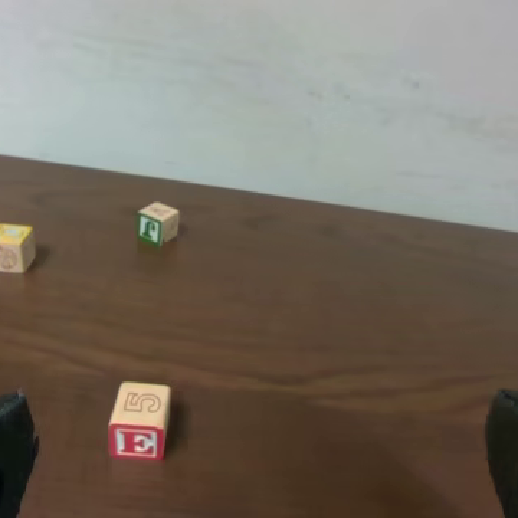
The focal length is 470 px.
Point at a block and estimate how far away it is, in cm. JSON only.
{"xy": [137, 429], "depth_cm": 25.4}
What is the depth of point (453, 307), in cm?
45.6
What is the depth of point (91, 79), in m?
0.583
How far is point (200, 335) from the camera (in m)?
0.366
